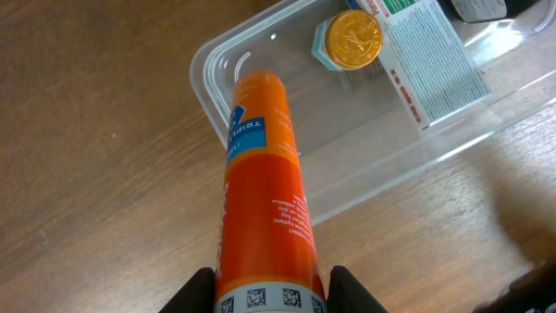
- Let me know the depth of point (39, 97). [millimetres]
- 291 millimetres
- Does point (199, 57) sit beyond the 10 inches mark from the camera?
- no
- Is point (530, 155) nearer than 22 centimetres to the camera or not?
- no
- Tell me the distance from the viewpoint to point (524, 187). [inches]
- 14.0 inches
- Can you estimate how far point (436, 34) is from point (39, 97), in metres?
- 0.316 metres
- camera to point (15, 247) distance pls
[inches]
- 12.7 inches
